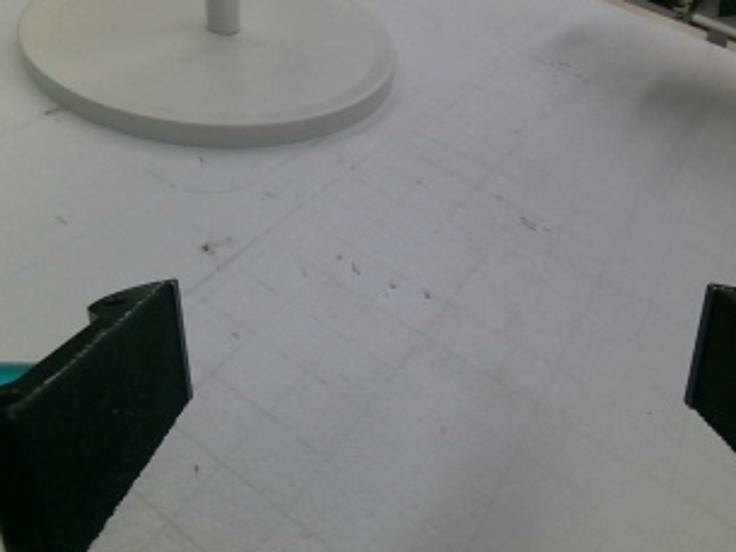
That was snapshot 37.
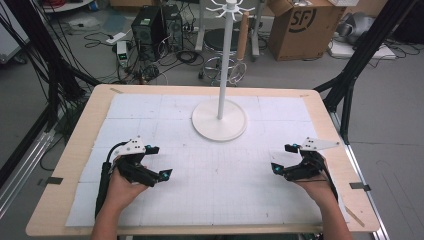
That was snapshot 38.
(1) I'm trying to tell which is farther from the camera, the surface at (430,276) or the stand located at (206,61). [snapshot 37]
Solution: The stand located at (206,61).
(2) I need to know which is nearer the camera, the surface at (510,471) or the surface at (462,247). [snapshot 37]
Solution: The surface at (510,471).
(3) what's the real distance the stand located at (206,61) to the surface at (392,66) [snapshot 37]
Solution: 11.0 centimeters.
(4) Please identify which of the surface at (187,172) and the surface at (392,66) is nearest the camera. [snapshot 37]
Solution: The surface at (187,172).
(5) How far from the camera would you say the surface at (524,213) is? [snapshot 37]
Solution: 26.0 centimeters.
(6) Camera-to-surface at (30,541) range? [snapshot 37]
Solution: 6.2 centimeters.
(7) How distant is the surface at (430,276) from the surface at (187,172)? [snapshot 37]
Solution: 12.1 centimeters.
